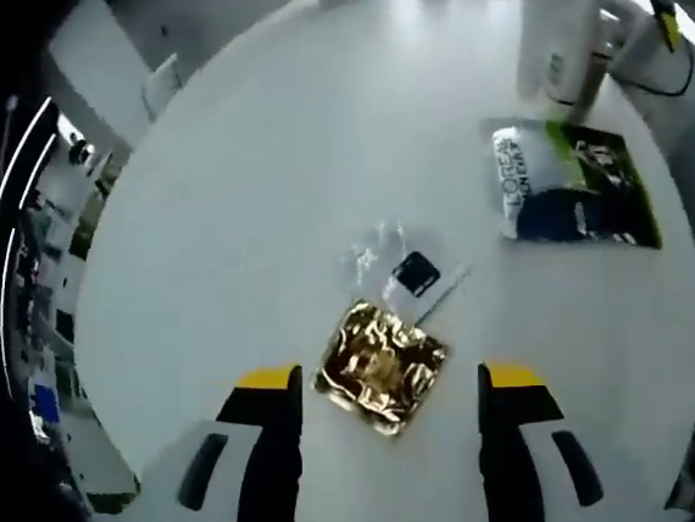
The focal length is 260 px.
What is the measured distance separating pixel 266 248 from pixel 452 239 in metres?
0.135

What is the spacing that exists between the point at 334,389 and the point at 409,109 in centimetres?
23.0

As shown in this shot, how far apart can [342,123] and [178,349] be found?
0.260m

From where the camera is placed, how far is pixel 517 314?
0.391 ft

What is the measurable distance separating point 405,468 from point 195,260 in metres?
0.241

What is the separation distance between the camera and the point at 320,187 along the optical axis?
0.645 ft

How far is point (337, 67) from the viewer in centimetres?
27.5

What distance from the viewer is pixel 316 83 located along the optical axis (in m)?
0.271

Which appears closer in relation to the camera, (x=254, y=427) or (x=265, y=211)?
(x=254, y=427)

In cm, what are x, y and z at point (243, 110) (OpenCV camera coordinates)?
(-15.9, -21.5, 30.9)

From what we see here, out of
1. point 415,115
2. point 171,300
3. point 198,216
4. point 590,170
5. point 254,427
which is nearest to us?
point 254,427

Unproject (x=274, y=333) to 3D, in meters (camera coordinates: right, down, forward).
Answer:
(-0.050, 0.049, 0.165)

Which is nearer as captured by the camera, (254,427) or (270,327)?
(254,427)

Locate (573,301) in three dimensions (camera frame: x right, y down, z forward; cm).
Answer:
(13.1, 2.5, 10.7)

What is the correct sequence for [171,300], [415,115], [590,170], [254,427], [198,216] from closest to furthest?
[254,427] → [590,170] → [415,115] → [171,300] → [198,216]

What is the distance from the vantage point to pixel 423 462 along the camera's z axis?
10.8cm

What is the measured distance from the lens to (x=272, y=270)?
18.4 centimetres

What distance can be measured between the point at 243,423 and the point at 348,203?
153 mm

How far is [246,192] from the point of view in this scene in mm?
227

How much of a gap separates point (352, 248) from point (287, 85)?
11.12 inches

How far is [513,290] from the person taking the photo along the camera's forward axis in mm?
124

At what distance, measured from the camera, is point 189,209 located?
10.15 inches

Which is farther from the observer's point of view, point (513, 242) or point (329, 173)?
point (329, 173)
